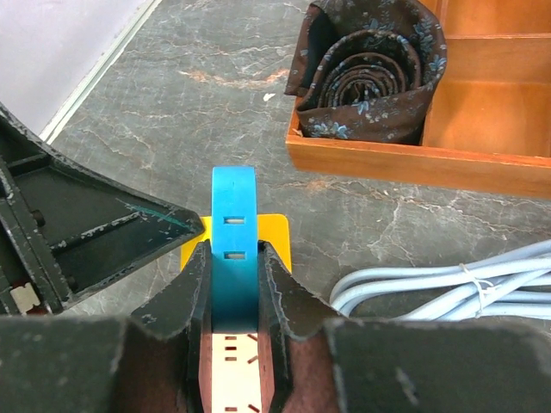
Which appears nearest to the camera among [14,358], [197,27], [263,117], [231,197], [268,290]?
[14,358]

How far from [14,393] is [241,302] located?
97 mm

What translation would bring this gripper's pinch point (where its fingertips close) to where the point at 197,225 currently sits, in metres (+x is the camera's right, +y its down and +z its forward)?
(-0.026, -0.007, 0.046)

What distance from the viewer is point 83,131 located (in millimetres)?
367

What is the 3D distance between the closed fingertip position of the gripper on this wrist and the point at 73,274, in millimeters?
70

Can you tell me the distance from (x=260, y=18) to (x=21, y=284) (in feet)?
1.06

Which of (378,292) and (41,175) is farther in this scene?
(378,292)

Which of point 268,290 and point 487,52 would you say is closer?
point 268,290

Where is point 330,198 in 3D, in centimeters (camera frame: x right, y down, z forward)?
(4.1, -0.6, 29.1)

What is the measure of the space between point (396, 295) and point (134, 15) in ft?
1.31

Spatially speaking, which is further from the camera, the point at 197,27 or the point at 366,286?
the point at 197,27

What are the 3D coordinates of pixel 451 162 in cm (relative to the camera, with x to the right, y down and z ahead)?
(10.7, -2.7, 23.8)

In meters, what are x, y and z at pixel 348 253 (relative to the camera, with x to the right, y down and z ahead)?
(0.052, 0.034, 0.275)

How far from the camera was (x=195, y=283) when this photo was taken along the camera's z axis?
0.319ft

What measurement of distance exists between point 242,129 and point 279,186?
0.214 ft

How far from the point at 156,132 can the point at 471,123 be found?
26.3 cm

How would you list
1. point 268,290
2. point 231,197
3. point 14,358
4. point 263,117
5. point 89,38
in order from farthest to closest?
point 89,38 → point 263,117 → point 231,197 → point 268,290 → point 14,358

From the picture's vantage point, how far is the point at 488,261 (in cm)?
23.2

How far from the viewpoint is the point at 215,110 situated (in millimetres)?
339

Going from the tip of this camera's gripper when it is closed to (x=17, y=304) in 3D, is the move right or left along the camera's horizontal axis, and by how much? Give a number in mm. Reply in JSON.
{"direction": "left", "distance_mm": 76}

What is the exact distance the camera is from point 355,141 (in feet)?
0.82

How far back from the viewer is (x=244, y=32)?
0.36 m

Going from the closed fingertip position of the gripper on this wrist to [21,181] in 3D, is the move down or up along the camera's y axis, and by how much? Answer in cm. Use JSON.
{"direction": "up", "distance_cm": 2.8}

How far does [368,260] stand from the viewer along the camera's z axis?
0.889 feet

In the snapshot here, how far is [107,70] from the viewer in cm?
38.6

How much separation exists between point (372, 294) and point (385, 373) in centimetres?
23.2

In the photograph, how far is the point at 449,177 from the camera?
0.26 m
